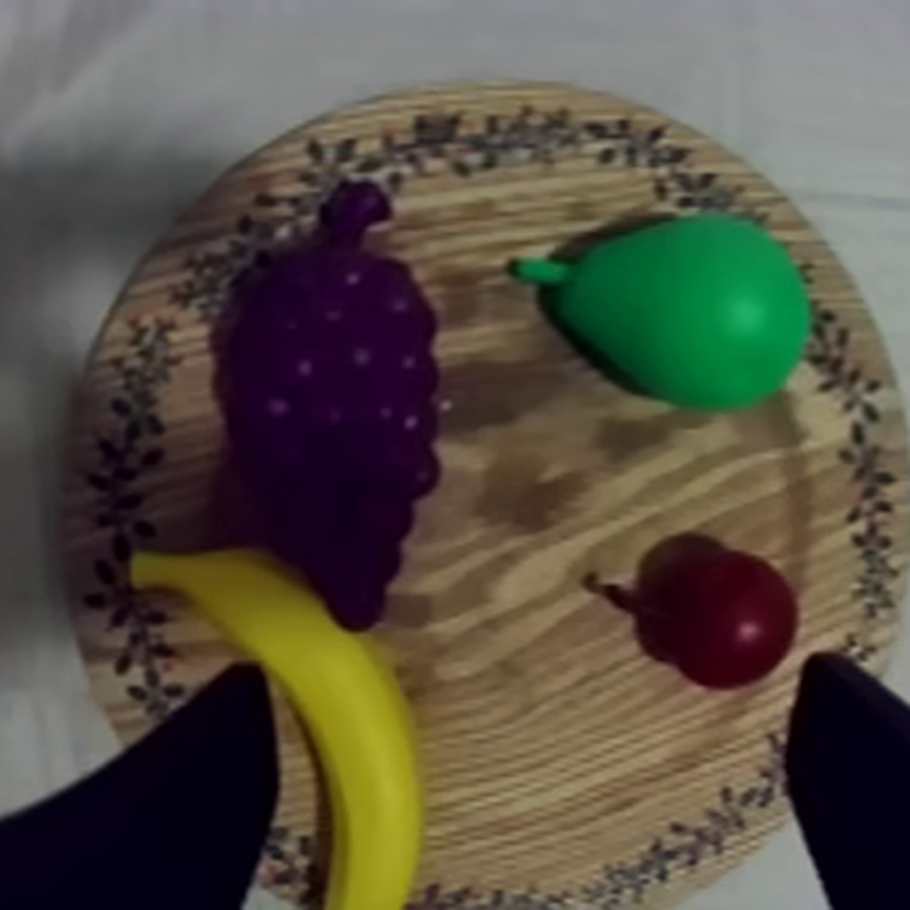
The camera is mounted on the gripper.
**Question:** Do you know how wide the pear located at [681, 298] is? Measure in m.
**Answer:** About 0.078 metres.

